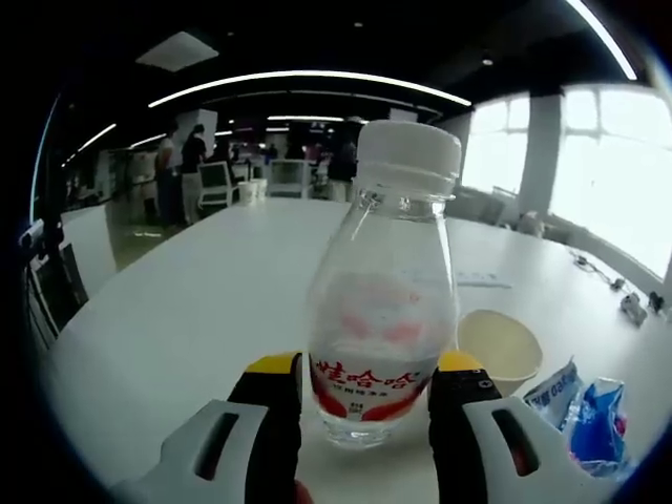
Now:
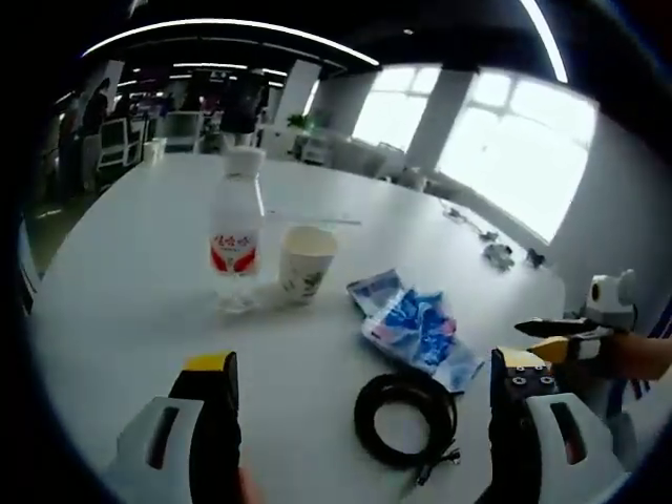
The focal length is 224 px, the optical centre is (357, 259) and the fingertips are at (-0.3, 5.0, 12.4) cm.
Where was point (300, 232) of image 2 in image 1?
[478, 322]
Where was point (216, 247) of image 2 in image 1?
[325, 381]
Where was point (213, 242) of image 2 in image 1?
[318, 369]
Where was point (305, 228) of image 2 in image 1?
[483, 314]
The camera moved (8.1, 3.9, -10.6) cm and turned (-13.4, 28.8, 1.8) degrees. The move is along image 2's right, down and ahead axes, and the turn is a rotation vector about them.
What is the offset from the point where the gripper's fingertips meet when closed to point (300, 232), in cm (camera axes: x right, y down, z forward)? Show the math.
Match in image 1: (478, 322)
Lens distortion: too large to triangulate
Depth ≈ 27.5 cm
Right of the camera ≈ -7.2 cm
Down from the camera ≈ -3.4 cm
Offset = (right, down, depth) − fingertips = (-7.2, -3.4, 27.5) − (-0.3, 5.0, 12.4) = (-6.9, -8.4, 15.1) cm
Between the fingers? no
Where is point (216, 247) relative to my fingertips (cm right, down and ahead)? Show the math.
Match in image 1: (325, 381)
Lens distortion: too large to triangulate
Depth ≈ 17.2 cm
Right of the camera ≈ -12.7 cm
Down from the camera ≈ -1.1 cm
Offset = (right, down, depth) − fingertips = (-12.7, -1.1, 17.2) − (-0.3, 5.0, 12.4) = (-12.4, -6.1, 4.8) cm
Between the fingers? no
